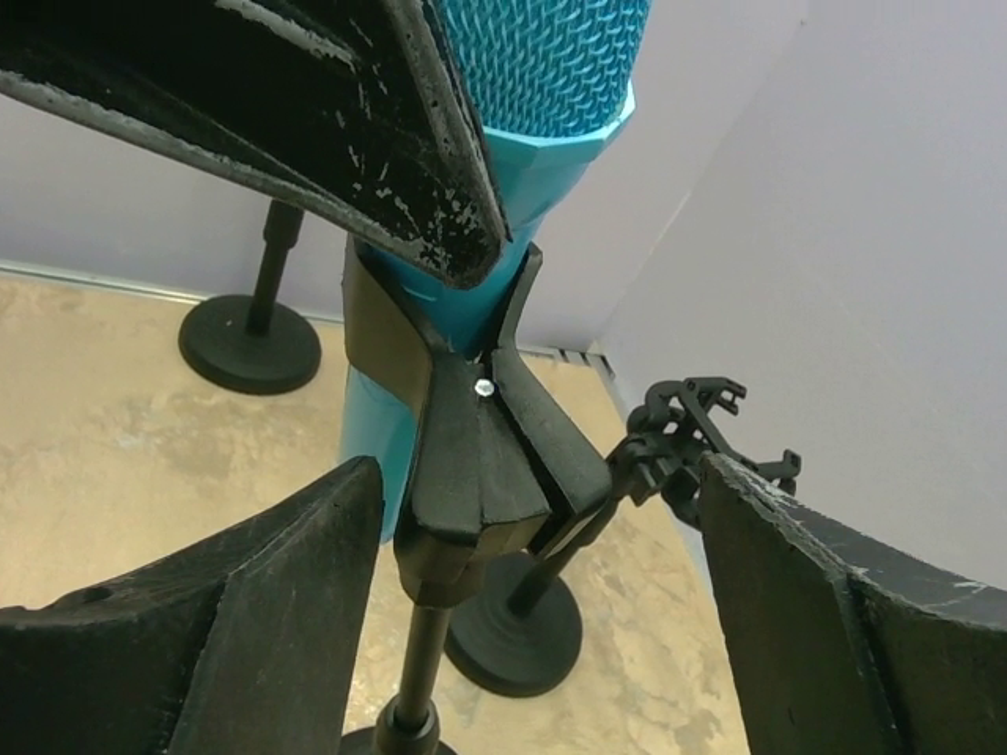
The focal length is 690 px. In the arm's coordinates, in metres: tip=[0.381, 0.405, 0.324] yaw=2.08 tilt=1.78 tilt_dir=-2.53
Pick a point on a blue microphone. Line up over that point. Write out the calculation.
Blue microphone: at (543, 51)
Spot straight below the gripper: (535, 507)
Offset right in the picture ≈ -0.038 m
Offset up in the picture ≈ -0.002 m
Picture right, in the arm's axes = (cos(yaw), sin(yaw)) = (cos(2.08), sin(2.08)) = (-0.487, 0.873)
Picture up, in the arm's axes = (-sin(yaw), cos(yaw)) = (-0.873, -0.487)
Move = offset right · picture right + offset up · picture up = -0.038 · (-0.487, 0.873) + (-0.002) · (-0.873, -0.487) = (0.020, -0.032) m
New position = tip + move = (0.381, 0.405) + (0.020, -0.032) = (0.401, 0.373) m
Length of the move = √(0.020² + (-0.032)²) = 0.038 m
Lined up to begin with (within 0.02 m)? 0.038 ≥ 0.02, so no
